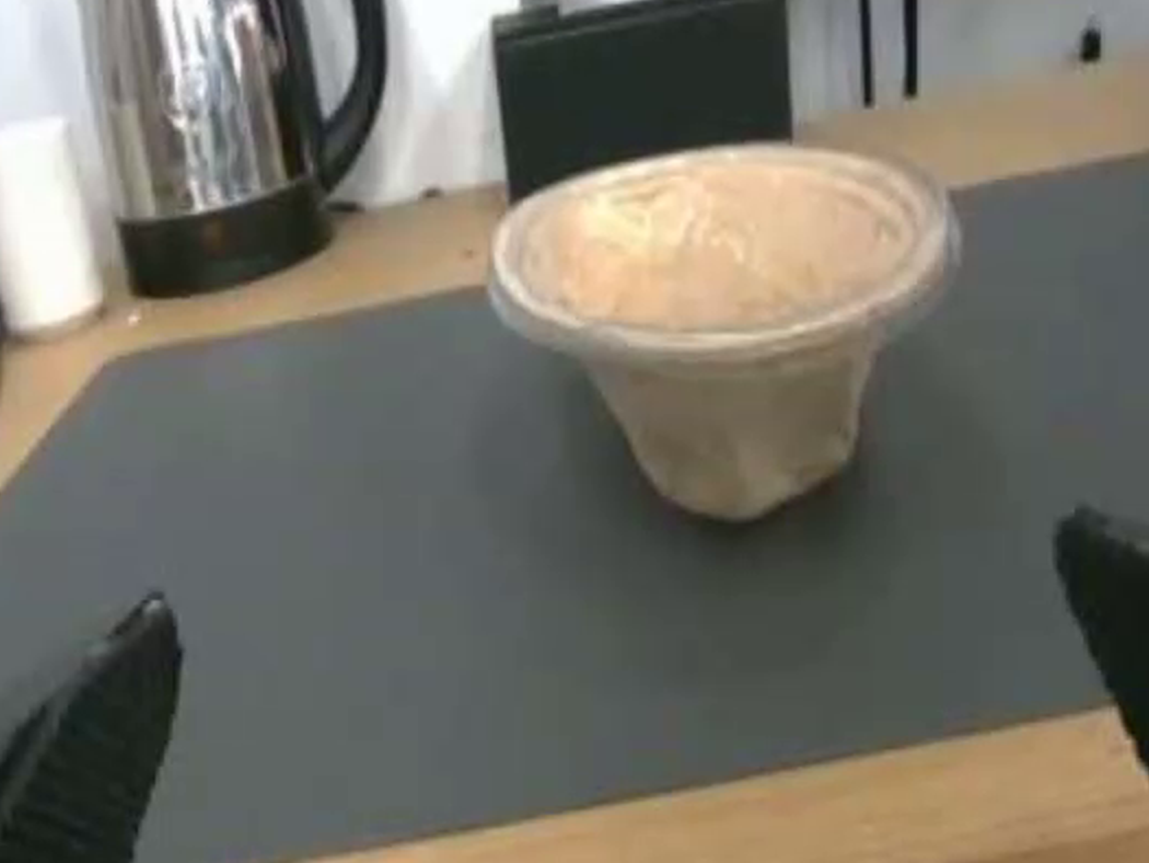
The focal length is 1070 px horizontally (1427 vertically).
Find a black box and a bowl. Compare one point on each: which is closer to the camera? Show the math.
Black box: pixel (657, 75), depth ≈ 71.9 cm
Bowl: pixel (723, 288), depth ≈ 44.2 cm
Comparison: 44.2 < 71.9
Answer: bowl
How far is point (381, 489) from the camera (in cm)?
42.0
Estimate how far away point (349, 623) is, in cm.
34.5
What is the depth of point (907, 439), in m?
0.377
